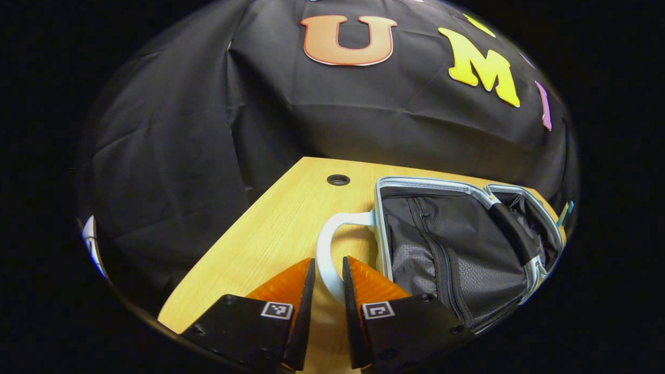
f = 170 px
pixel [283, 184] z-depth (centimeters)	34.5
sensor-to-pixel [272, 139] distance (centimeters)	48.3
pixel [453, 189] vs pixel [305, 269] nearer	pixel [305, 269]
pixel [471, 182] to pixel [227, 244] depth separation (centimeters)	21.5
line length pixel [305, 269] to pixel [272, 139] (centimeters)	46.8
